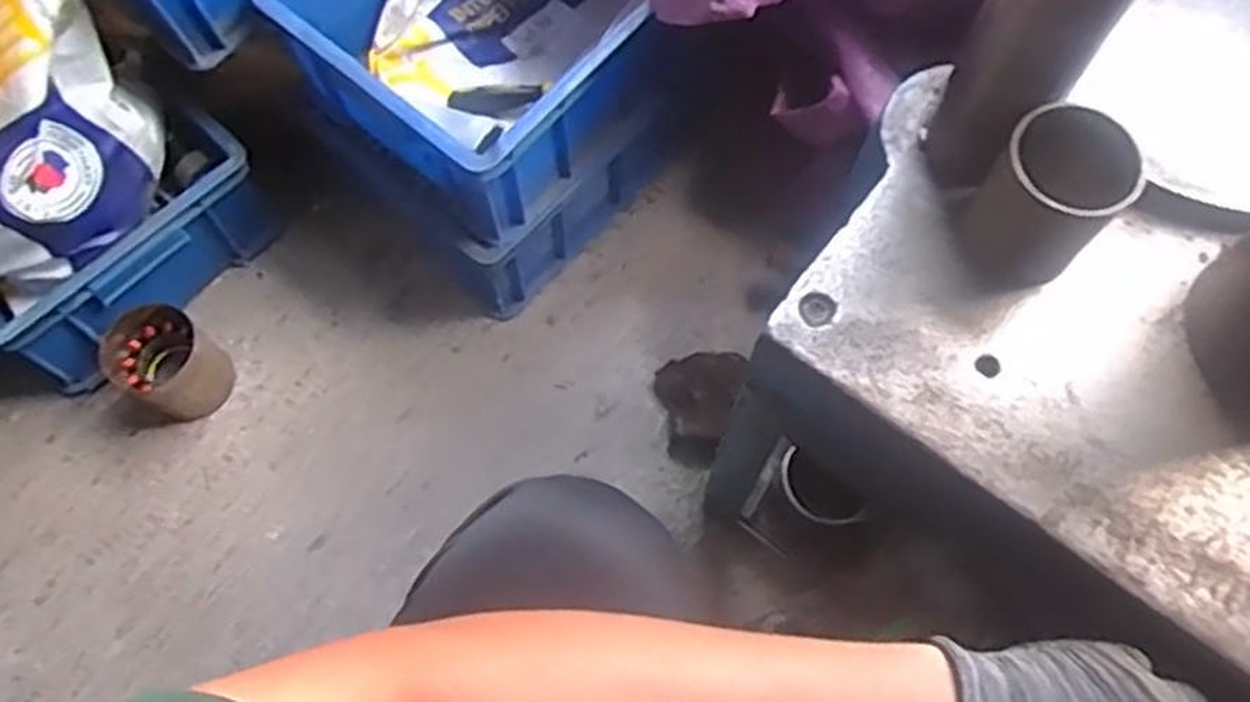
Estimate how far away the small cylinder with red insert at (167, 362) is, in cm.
101.7
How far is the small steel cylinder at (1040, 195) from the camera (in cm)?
53.9
